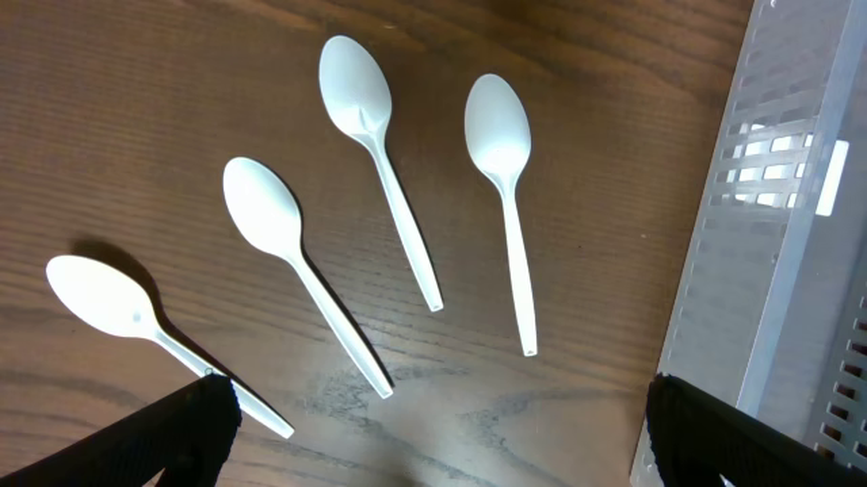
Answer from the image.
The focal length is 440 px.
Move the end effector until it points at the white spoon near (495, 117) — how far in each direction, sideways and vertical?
The alignment correction needed for the white spoon near (495, 117) in the gripper's own frame is 0.034 meters right and 0.027 meters up.

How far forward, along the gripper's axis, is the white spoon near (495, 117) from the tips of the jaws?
The forward offset of the white spoon near (495, 117) from the gripper's fingertips along the approach axis is 0.188 meters.

